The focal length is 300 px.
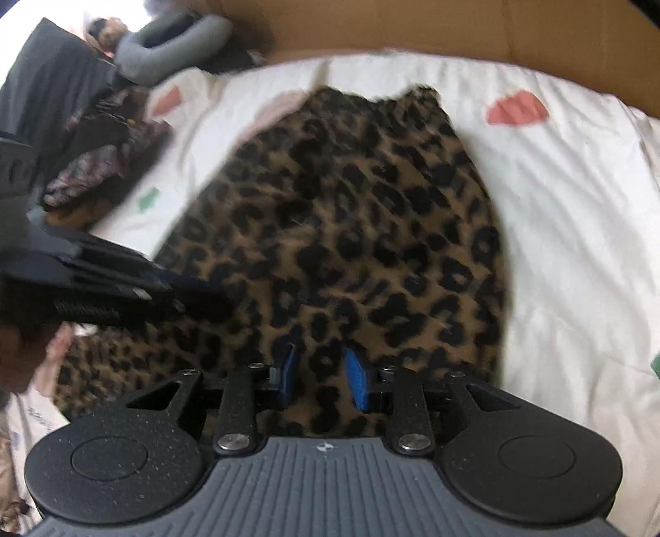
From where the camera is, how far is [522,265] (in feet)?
0.513

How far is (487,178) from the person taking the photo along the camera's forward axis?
0.192 m

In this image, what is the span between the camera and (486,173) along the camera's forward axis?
19.4 cm

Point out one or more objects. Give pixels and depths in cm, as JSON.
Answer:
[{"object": "grey neck pillow", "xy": [173, 41], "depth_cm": 43.0}]

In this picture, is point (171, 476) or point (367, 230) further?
point (367, 230)

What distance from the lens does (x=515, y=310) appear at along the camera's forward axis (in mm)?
146

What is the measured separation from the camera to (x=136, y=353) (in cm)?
20.9

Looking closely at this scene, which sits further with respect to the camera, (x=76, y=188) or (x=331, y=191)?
(x=76, y=188)

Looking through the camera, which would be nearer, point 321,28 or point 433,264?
point 433,264

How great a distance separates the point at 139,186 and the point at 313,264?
38.8 centimetres

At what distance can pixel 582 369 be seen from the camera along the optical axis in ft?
0.377

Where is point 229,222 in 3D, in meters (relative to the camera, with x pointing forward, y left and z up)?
(0.229, 0.075, 0.045)

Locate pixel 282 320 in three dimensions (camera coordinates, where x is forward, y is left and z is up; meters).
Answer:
(0.180, 0.026, -0.024)

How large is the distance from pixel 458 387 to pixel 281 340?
0.116 m

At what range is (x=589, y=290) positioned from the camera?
5.18 inches

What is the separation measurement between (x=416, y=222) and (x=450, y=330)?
0.213 feet

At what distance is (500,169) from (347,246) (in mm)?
135

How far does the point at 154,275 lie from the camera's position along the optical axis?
170 mm
